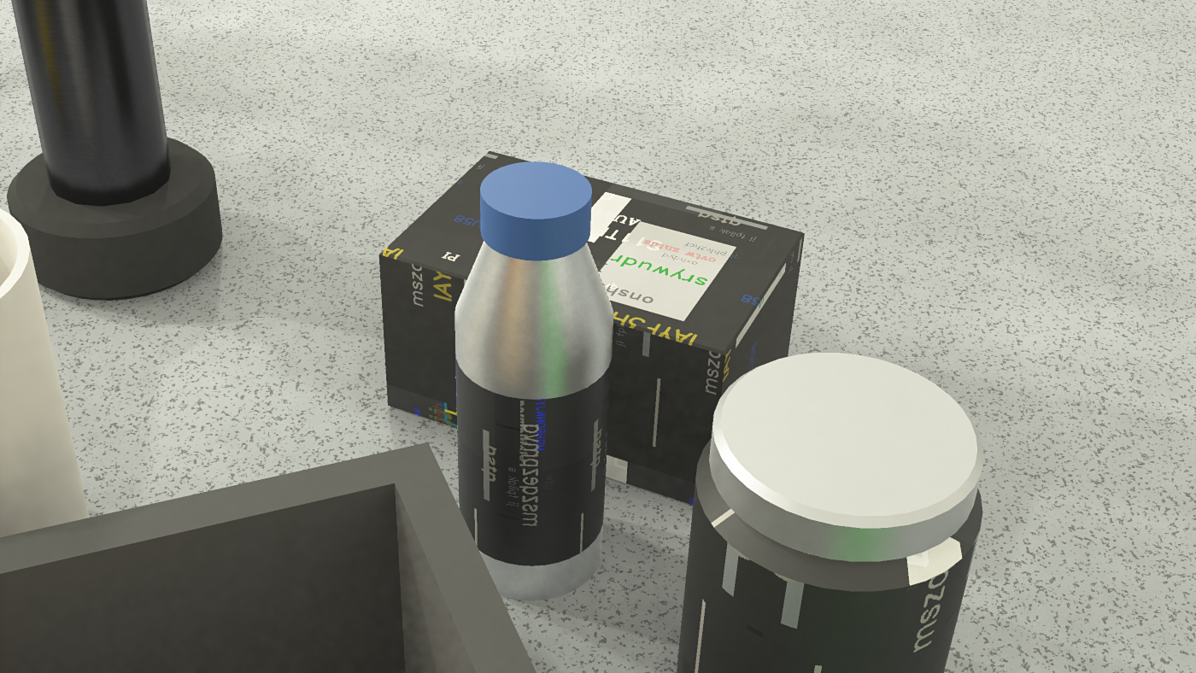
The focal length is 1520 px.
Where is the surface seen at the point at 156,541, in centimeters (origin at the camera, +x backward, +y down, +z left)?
(-37.7, 5.1, 11.0)

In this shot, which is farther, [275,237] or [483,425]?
[275,237]

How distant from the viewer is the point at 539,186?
1.336 ft

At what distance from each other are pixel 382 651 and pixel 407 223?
9.85 inches

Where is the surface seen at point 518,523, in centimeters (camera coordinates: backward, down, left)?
(-44.7, 5.5, 2.4)

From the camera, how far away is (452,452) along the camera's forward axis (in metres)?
0.521

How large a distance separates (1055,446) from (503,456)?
0.704 ft

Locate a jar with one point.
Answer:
(830, 522)

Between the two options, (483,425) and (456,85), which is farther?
(456,85)

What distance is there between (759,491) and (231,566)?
0.138 metres

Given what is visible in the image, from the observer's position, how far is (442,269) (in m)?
0.494

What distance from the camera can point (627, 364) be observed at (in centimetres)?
48.2

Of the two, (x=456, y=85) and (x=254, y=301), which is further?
(x=456, y=85)

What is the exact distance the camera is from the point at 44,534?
376mm

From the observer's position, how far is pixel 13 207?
1.897 ft

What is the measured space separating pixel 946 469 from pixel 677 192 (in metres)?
0.315

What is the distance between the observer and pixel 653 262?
1.647 feet

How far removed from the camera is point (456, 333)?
427mm
